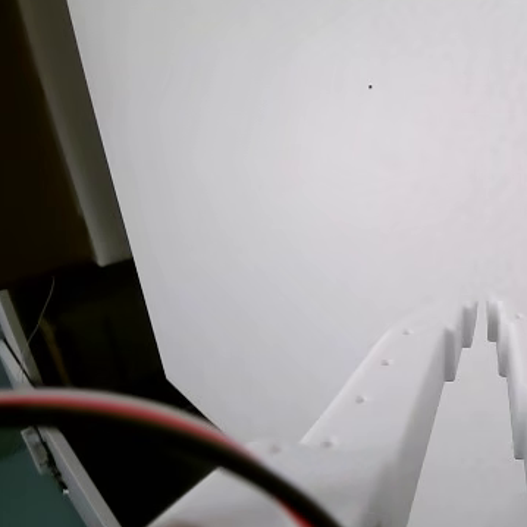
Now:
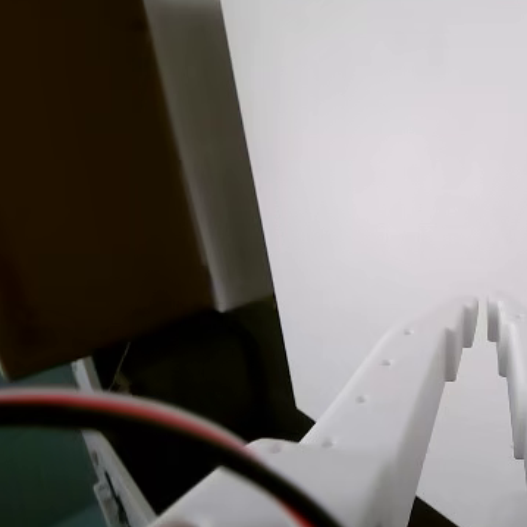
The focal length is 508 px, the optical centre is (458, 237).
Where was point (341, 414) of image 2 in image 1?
on the gripper
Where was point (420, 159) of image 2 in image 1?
[245, 104]
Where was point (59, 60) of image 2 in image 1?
out of view
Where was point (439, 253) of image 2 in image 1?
[275, 227]
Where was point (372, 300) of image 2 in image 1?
[217, 275]
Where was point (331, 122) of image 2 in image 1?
[152, 50]
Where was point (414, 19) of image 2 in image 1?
out of view
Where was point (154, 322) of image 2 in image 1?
[16, 278]
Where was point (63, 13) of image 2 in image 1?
out of view
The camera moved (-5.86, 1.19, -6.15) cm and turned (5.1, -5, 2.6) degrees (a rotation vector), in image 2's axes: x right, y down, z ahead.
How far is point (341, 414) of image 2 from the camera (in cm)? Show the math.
Same point in image 1: it moves with the camera, so can't triangulate
Estimated depth ≈ 9.1 cm
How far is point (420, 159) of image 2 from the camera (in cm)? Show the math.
Same point in image 1: (245, 104)
Lens distortion: small
Corrected for the turn = (245, 104) rotated by (-5.1, 5, -2.6) degrees = (294, 163)
Disparity in x = 294 - 420 = -126 px
Pixels from centre = 294 - 458 = -164 px
Depth = (focal length × move right - pixels from centre × move ahead) / disparity = (508 × (-5.86) - (-164) × (-6.15)) / (-126) = (-2976.88 - 1008.6) / (-126) = -3985.48 / (-126) = 31.6 cm
